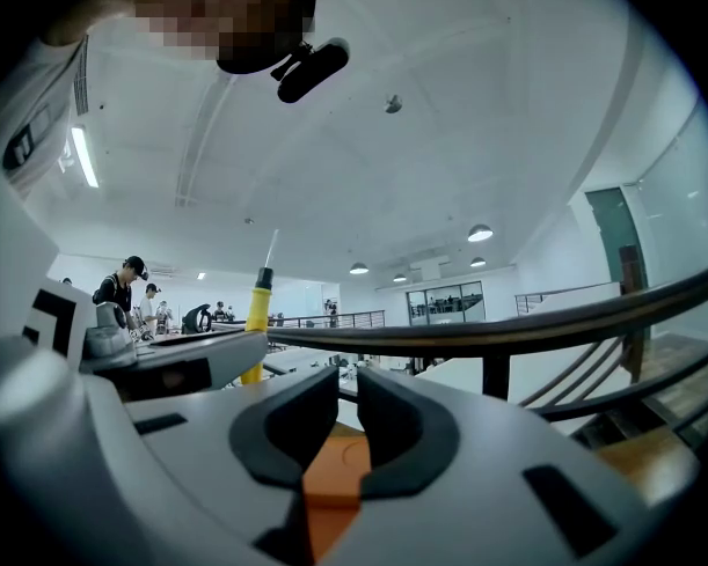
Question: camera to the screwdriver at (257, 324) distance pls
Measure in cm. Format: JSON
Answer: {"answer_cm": 14.0}

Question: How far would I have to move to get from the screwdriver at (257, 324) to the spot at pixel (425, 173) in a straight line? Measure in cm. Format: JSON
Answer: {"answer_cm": 320.2}

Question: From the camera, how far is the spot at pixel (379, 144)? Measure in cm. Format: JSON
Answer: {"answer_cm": 201.7}

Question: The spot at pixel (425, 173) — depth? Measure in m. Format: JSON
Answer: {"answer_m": 2.450}

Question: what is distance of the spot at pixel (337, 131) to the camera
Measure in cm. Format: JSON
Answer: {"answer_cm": 181.4}

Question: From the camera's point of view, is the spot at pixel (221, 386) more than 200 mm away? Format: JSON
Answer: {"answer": false}

